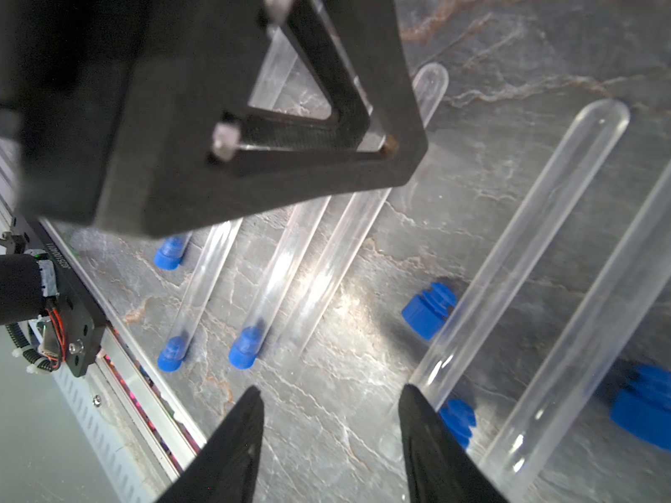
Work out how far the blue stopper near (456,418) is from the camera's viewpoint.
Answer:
12.1 cm
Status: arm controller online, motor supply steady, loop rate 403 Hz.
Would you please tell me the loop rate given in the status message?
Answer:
The loop rate given is 403 Hz.
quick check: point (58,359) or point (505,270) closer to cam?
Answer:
point (505,270)
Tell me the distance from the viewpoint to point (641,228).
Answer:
9.7 cm
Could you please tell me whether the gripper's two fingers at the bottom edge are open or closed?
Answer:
Open
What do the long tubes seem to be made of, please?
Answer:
They seem to be made of clear glass or transparent plastic.
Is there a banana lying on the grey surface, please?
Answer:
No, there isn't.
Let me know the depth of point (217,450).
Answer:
6.9 cm
